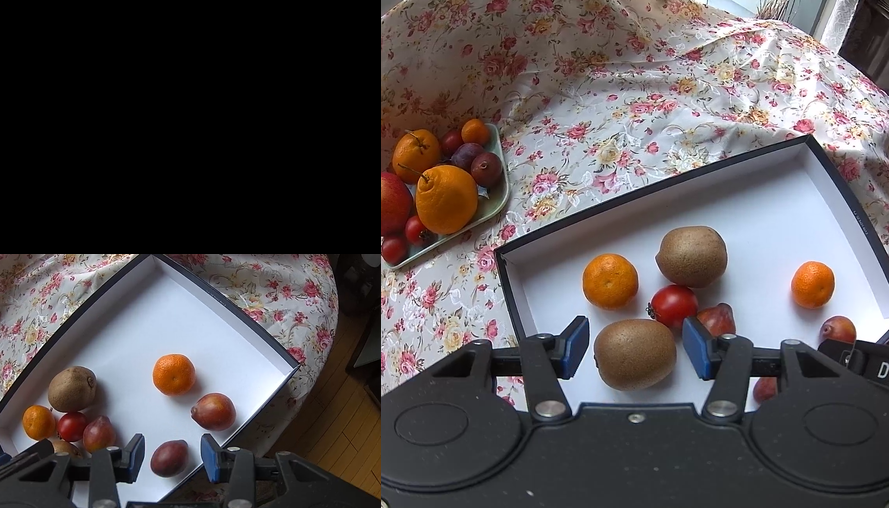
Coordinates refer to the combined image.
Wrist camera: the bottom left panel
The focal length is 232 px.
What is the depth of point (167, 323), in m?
0.262
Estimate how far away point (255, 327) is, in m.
0.208
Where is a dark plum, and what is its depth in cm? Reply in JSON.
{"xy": [169, 458], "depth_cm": 19.4}
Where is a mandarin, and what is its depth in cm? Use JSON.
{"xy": [174, 373], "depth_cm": 21.5}
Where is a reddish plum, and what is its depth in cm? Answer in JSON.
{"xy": [213, 411], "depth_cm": 20.3}
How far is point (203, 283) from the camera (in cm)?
22.2
